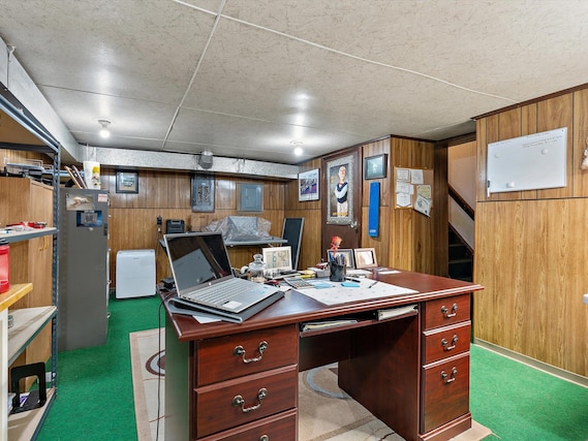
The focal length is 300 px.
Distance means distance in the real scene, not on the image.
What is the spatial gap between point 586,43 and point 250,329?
2.45m

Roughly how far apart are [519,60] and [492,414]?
2297 millimetres

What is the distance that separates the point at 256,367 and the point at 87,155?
425cm

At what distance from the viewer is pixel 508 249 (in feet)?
9.41

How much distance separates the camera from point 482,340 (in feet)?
10.1

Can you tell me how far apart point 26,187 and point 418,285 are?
2781mm

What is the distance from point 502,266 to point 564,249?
50 cm

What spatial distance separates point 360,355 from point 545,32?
7.18ft

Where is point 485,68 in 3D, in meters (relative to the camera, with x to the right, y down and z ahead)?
(1.29, -1.03, 2.08)

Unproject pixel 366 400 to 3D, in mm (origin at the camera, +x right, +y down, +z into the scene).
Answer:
(480, 1202, 2022)

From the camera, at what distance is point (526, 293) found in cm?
274

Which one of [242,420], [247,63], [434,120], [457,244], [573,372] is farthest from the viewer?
[457,244]

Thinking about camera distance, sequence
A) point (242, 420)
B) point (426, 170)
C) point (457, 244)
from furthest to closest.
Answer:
point (457, 244)
point (426, 170)
point (242, 420)

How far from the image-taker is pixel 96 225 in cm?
285

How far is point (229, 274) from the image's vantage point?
166 centimetres

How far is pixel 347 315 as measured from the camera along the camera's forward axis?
5.10 ft

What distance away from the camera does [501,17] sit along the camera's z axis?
1559mm

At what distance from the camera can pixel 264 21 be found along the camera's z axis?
157 centimetres

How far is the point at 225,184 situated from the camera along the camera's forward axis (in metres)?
5.59

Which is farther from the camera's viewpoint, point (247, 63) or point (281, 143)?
point (281, 143)

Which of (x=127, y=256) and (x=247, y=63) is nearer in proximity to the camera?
(x=247, y=63)

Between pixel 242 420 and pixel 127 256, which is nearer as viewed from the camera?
pixel 242 420

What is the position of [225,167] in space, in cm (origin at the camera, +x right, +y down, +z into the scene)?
(-115, -88, 497)
